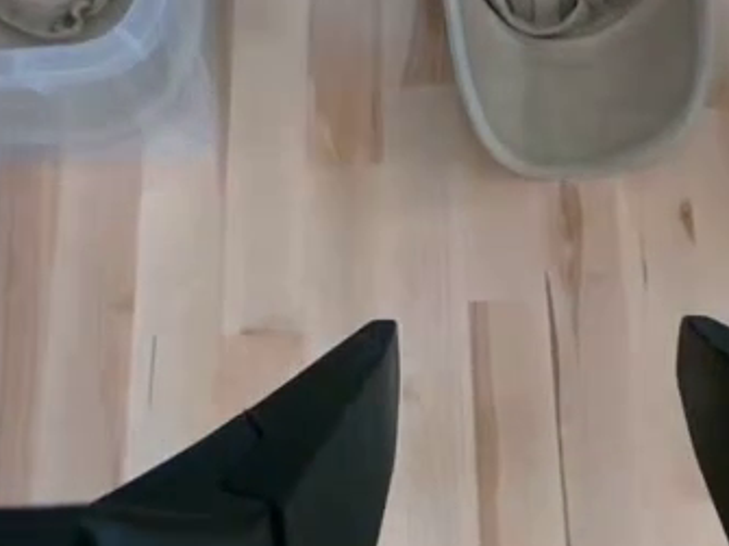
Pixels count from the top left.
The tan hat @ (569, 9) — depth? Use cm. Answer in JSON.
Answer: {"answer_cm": 40}
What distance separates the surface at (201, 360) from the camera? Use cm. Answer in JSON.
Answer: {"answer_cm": 39}
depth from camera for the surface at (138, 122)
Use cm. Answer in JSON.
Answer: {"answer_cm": 38}
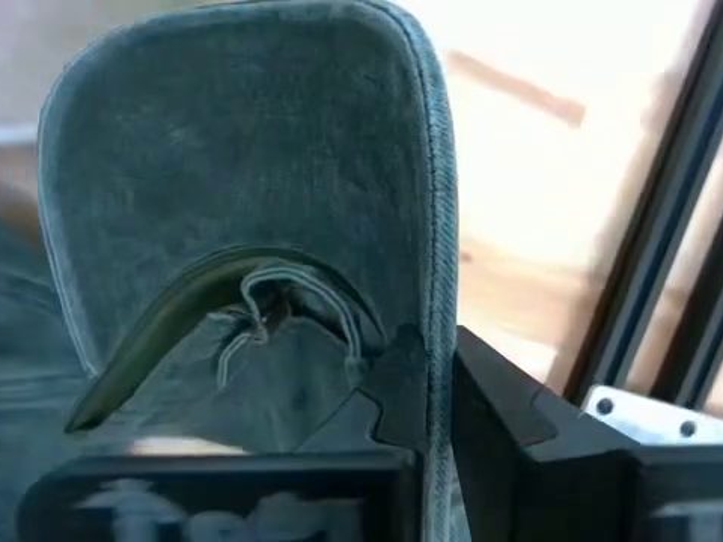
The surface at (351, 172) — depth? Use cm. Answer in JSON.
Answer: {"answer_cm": 15}
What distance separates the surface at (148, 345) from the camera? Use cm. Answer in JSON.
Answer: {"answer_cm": 17}
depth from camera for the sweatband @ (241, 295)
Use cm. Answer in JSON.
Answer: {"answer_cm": 17}
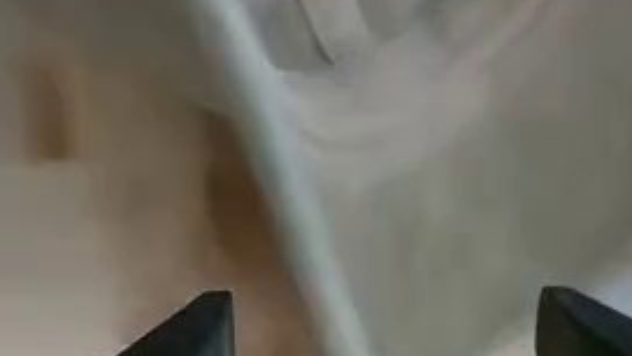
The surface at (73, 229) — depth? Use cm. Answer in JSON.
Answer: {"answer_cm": 16}
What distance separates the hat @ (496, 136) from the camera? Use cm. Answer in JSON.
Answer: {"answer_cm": 22}
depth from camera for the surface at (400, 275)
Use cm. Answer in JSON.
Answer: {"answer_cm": 20}
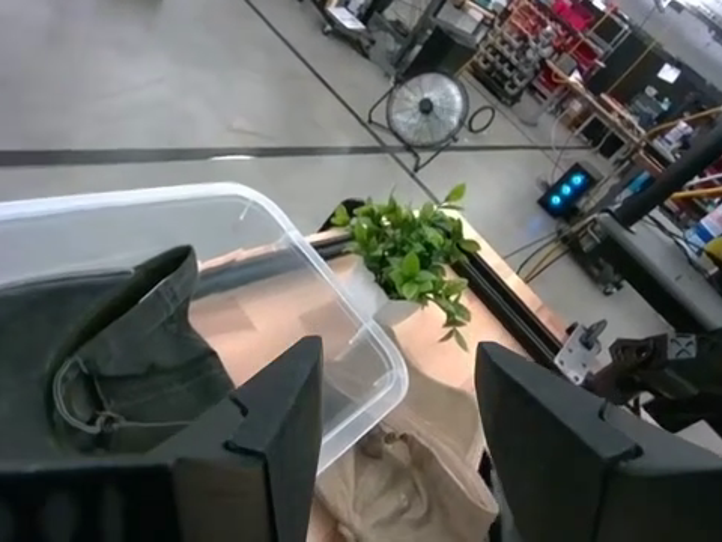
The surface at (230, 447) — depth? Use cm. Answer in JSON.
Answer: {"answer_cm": 6}
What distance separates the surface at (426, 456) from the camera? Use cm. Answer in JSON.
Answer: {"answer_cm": 43}
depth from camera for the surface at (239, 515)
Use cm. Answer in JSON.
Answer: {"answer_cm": 5}
